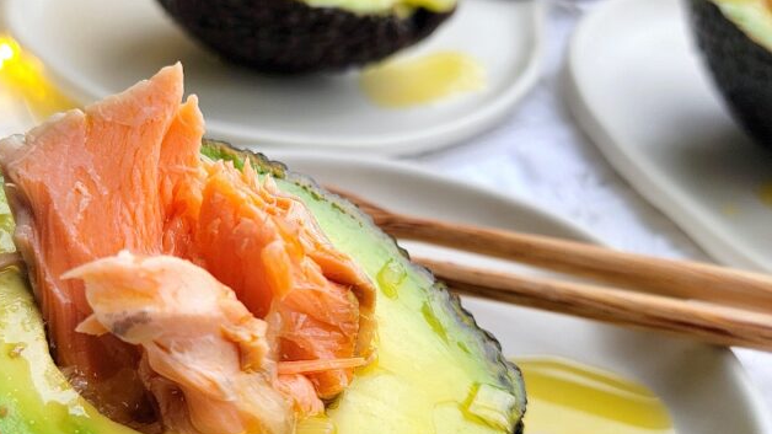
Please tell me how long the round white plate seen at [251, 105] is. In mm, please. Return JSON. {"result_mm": 149}
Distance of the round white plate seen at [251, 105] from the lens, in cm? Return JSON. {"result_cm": 47.1}
